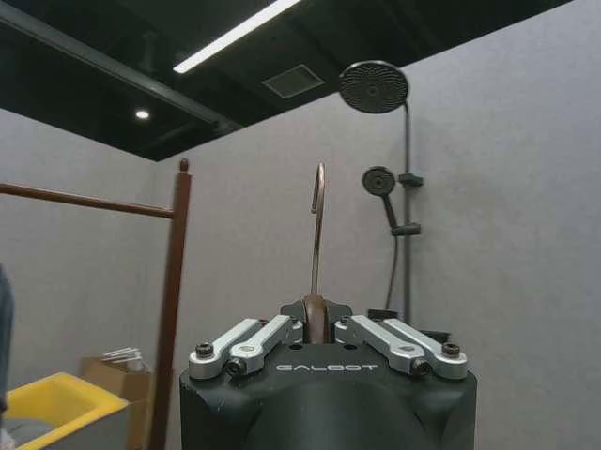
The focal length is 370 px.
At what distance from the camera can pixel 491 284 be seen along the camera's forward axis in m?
1.160

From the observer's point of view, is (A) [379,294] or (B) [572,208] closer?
(B) [572,208]

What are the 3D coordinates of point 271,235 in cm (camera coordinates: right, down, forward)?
(-12.3, 4.2, 183.8)

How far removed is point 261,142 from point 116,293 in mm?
1441

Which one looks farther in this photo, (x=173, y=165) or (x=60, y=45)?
(x=60, y=45)

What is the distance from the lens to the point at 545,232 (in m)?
1.094

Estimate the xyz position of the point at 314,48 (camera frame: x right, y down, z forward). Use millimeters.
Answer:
(177, -1805, 3682)

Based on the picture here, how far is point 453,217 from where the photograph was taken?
1.277m

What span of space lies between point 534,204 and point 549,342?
408mm

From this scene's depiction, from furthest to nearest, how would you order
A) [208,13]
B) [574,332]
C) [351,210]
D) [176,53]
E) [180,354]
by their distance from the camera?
1. [176,53]
2. [208,13]
3. [180,354]
4. [351,210]
5. [574,332]

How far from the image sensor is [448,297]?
123.7 cm

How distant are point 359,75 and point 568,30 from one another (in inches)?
26.94

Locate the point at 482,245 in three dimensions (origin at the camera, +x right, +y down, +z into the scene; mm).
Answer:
(608, 58, 1200)

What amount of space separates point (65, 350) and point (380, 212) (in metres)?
2.057

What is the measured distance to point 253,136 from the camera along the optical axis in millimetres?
2081

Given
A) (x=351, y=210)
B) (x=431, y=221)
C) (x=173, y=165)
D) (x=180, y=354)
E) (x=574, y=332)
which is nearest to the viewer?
(x=574, y=332)

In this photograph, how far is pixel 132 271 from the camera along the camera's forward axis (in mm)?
2560

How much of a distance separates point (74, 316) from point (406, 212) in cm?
209.6

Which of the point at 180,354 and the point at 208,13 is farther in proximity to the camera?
the point at 208,13

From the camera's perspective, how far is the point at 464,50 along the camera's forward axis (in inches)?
53.03

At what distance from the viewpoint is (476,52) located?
1.332 meters

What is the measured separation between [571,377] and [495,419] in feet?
0.801

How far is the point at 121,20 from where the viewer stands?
398.6cm
